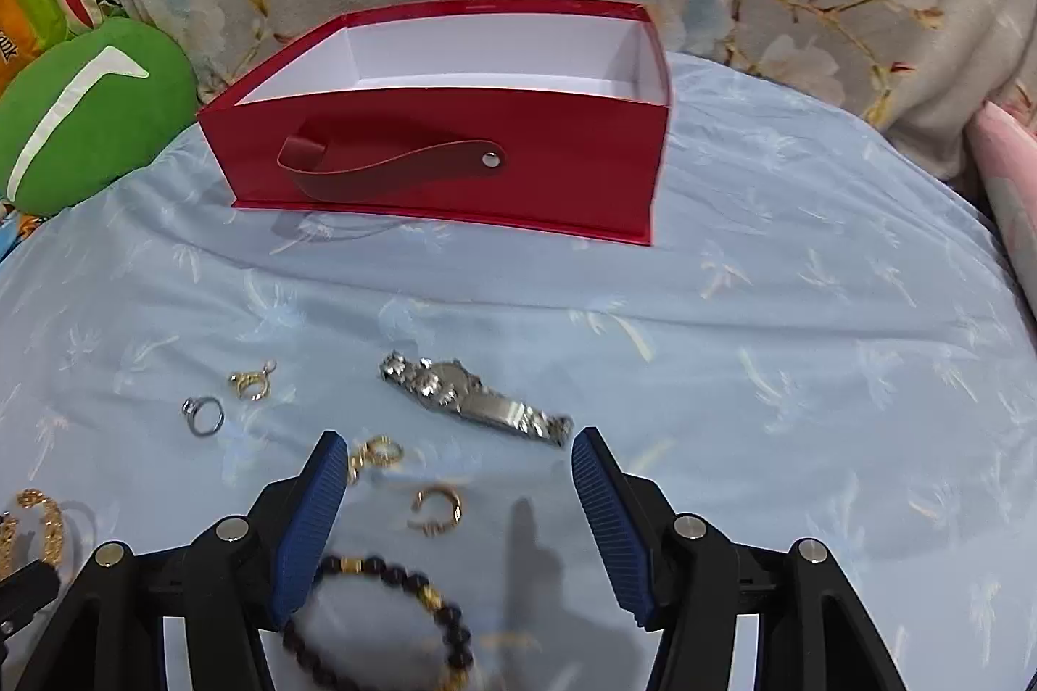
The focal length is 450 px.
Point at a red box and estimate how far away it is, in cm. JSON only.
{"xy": [511, 111], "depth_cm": 21.4}
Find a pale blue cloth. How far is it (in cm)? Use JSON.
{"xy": [817, 356], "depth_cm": 18.3}
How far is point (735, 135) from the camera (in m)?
0.331
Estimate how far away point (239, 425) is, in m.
0.185
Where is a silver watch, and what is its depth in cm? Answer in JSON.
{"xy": [442, 386], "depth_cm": 18.8}
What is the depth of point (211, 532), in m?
0.069
